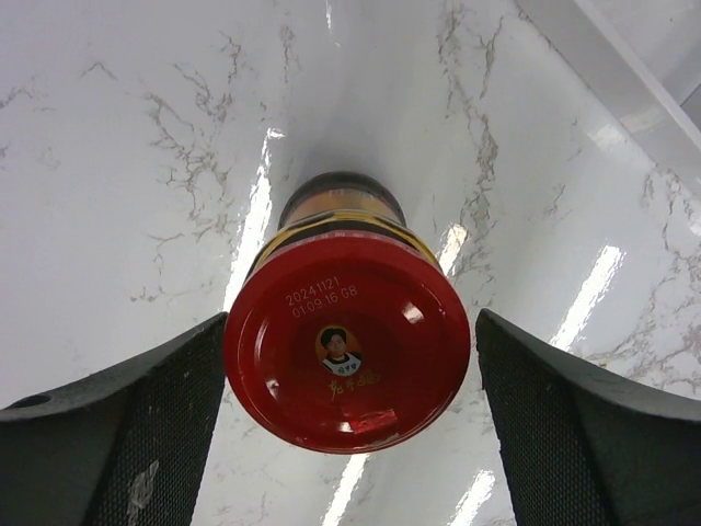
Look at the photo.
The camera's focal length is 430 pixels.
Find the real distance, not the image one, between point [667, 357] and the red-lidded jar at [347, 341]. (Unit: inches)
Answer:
11 in
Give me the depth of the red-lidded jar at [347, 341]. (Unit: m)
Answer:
0.11 m
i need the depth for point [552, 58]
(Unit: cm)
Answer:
21 cm
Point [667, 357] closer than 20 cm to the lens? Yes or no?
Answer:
no
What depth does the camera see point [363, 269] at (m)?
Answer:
0.10 m
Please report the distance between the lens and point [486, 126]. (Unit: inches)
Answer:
9 in
